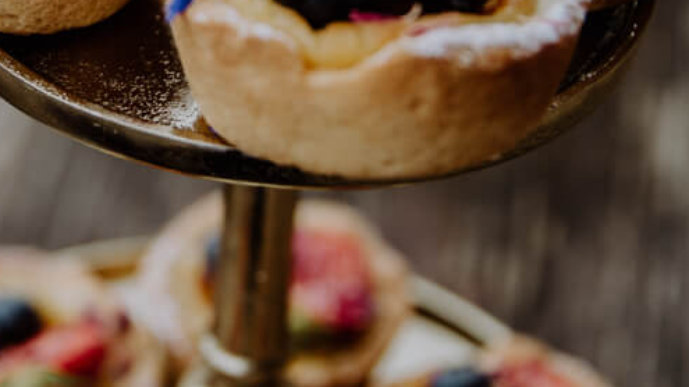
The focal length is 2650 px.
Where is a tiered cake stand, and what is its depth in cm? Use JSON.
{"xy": [237, 379], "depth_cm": 66.5}
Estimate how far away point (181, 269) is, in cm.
74.9
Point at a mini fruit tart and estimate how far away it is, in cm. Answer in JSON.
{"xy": [375, 20], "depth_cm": 51.2}
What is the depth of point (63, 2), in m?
0.549
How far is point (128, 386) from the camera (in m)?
0.708
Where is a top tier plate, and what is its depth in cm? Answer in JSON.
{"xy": [167, 117], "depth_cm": 53.4}
